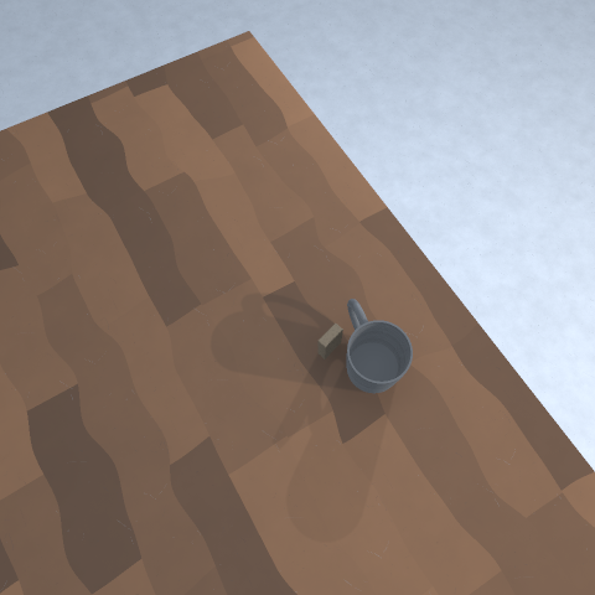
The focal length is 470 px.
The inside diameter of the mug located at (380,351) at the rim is 66 mm.
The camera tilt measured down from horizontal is 67°.
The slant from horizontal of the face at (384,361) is 0°.
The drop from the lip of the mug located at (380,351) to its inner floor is 65 mm.
